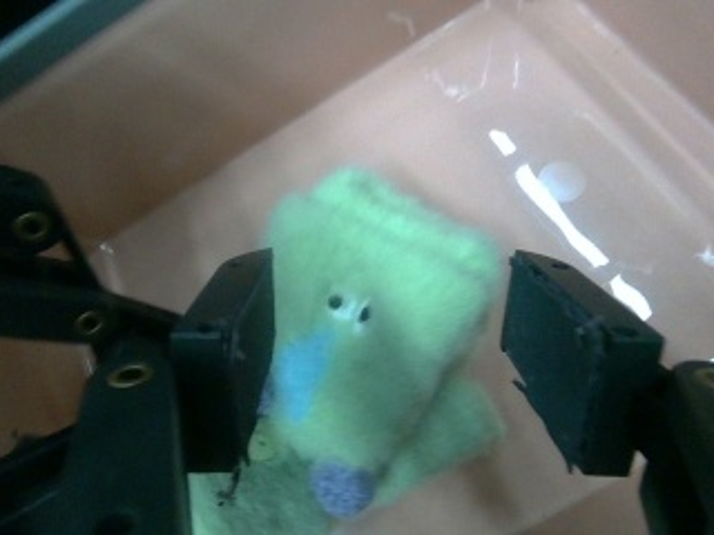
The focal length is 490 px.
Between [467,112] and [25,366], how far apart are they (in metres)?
0.188

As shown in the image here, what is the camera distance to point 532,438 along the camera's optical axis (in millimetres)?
153

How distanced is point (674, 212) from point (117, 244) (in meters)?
0.214

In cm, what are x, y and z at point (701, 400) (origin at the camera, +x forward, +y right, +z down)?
(6.5, 4.5, 1.7)

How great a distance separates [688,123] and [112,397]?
0.630 feet

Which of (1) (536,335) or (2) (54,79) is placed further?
(2) (54,79)

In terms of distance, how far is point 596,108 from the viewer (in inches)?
6.97

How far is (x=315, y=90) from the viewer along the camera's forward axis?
0.195 meters

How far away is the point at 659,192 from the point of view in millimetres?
165

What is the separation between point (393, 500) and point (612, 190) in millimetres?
127

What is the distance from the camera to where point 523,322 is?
0.315ft

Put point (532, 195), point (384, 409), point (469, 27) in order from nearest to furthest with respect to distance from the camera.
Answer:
point (384, 409) < point (532, 195) < point (469, 27)

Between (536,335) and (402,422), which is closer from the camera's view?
(536,335)

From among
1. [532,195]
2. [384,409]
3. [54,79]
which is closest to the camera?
[384,409]

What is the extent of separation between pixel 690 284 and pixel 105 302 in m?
0.166

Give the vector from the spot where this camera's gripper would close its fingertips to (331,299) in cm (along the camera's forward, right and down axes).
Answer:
(1.5, -1.2, 0.2)

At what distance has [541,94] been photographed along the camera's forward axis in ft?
0.601

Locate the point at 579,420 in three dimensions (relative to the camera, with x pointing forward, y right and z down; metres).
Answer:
(0.077, 0.035, 0.024)

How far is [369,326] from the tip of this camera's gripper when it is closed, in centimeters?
1.4

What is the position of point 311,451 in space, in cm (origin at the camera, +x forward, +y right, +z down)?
(12.2, -1.2, 4.7)

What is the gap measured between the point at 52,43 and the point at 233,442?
0.129 metres

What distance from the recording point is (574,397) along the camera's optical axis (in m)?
0.078

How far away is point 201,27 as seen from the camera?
0.495 ft

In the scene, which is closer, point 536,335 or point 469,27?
point 536,335

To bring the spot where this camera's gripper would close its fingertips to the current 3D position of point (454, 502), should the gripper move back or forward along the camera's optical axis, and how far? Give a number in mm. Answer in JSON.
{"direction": "forward", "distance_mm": 40}

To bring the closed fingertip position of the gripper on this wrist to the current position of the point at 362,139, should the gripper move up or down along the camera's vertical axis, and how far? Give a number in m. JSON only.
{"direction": "up", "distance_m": 0.058}

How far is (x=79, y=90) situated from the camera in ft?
0.486
